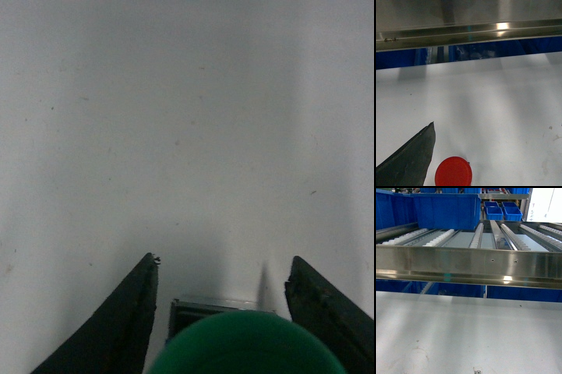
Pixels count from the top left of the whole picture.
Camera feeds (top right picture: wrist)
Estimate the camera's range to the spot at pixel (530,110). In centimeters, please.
About 27.0 centimeters.
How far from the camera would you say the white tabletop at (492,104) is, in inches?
About 11.1 inches.
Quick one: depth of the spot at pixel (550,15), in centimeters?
About 22.4 centimeters.
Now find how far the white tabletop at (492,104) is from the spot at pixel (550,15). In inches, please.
About 6.7 inches.
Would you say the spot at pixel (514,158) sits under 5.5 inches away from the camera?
No.
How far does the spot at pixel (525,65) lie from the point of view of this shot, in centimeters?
About 32.6 centimeters.
